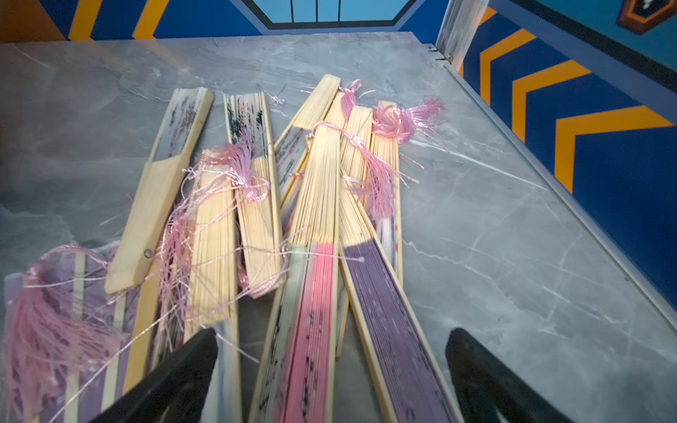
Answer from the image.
### Sideways move to line up with the fan leaves at (241, 120), please.
A: 9 centimetres left
B: 9 centimetres right
A

### How far is the fan leaves at (241, 120) in front of your fingers, counting only the direction they point?
A: 18 centimetres
B: 38 centimetres
A

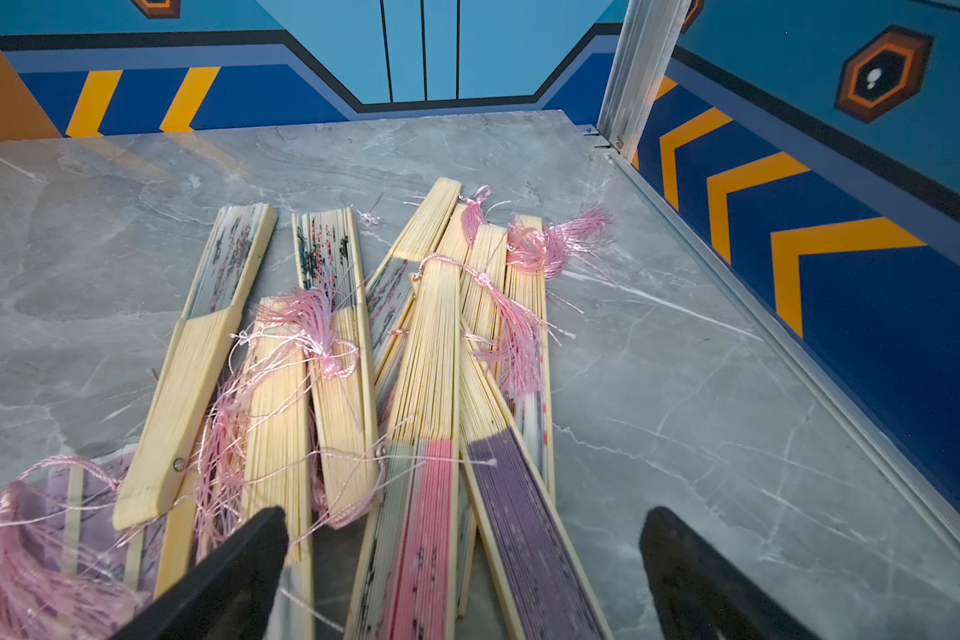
### Sideways move to line up with the purple fan at (530, 531), please.
A: 2 centimetres left
B: 2 centimetres right
B

### How far is the purple fan at (530, 531) in front of your fingers, counting only the direction they point?
A: 3 centimetres
B: 1 centimetre
A

